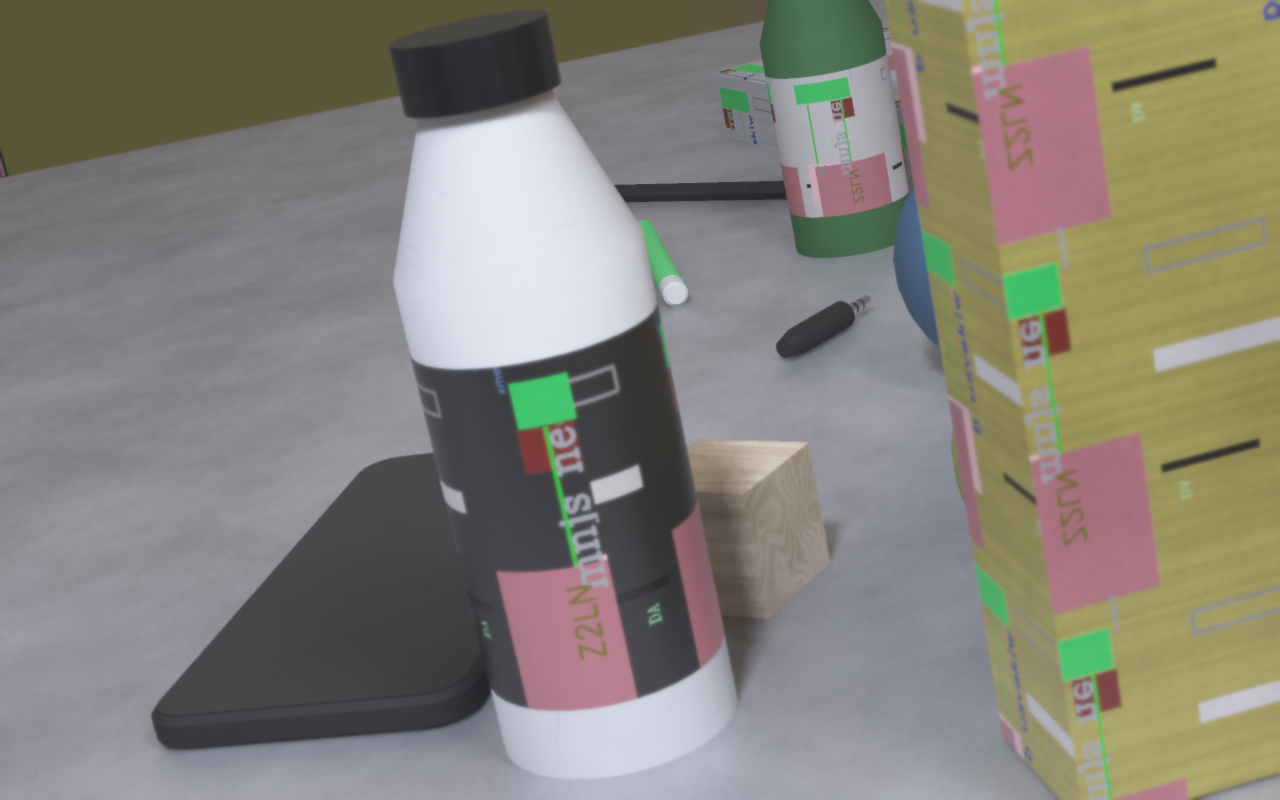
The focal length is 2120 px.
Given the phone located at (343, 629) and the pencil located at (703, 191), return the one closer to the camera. the phone
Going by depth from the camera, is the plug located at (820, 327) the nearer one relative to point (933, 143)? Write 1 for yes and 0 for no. 0
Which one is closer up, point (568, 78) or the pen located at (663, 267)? the pen located at (663, 267)
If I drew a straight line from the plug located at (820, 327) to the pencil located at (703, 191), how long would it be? 0.230 m
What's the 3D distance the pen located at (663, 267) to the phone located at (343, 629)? 0.287 m
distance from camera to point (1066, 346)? 0.335 m
